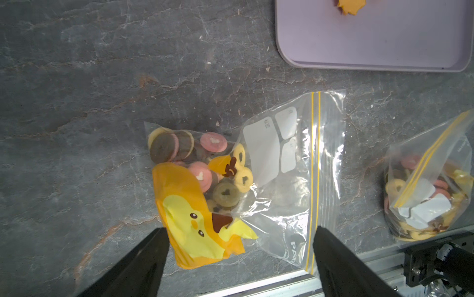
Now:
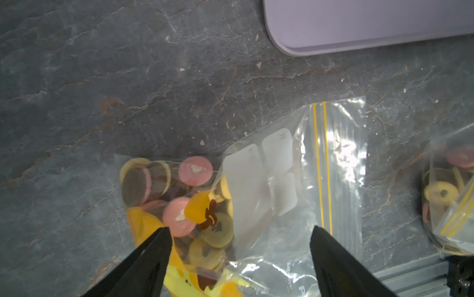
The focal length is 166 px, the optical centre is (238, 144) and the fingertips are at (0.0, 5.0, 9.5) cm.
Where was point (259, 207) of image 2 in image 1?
[269, 164]
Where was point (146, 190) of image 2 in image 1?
[174, 150]
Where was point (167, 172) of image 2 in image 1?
[191, 139]
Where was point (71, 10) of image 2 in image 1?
[129, 3]
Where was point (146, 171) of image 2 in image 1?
[175, 136]
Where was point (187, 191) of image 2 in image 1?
[204, 158]
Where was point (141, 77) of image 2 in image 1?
[176, 63]
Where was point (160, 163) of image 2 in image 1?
[185, 132]
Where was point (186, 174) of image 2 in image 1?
[206, 143]
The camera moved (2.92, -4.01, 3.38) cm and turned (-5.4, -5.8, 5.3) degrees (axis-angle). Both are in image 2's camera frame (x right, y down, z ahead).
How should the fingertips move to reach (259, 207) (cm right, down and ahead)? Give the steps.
In image 1: (269, 164)
Lens distortion: small
Corrected for the turn = (269, 164) rotated by (5.4, 5.8, -5.3) degrees = (288, 145)
Shift in y = 145 − 207 = -62 px
Pixels from centre = 145 − 144 = 1 px
Depth = (focal length × move down − pixels from centre × move ahead) ÷ shift = (166 × (-4.01) − 1 × 3.38) ÷ (-62) = (-665.66 − 3.38) ÷ (-62) = -669.04 ÷ (-62) = 10.8 cm
Right of the camera ≈ 1.3 cm
Down from the camera ≈ 3.8 cm
Offset = (right, down, depth) − fingertips = (1.3, 3.8, 10.8) − (0.0, 5.0, 9.5) = (1.3, -1.2, 1.3) cm
Between the fingers? no
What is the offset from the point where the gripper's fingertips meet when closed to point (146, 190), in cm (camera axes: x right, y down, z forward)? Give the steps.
In image 1: (174, 150)
Lens distortion: small
Corrected for the turn = (174, 150) rotated by (5.4, 5.8, -5.3) degrees = (193, 139)
Shift in y = 139 − 190 = -51 px
Pixels from centre = 139 − 144 = -5 px
Depth = (focal length × move down − pixels from centre × move ahead) ÷ shift = (166 × (-4.01) − (-5) × 3.38) ÷ (-51) = (-665.66 − (-16.9)) ÷ (-51) = -648.76 ÷ (-51) = 12.7 cm
Right of the camera ≈ -7.1 cm
Down from the camera ≈ 3.3 cm
Offset = (right, down, depth) − fingertips = (-7.1, 3.3, 12.7) − (0.0, 5.0, 9.5) = (-7.1, -1.7, 3.2) cm
Between the fingers? no
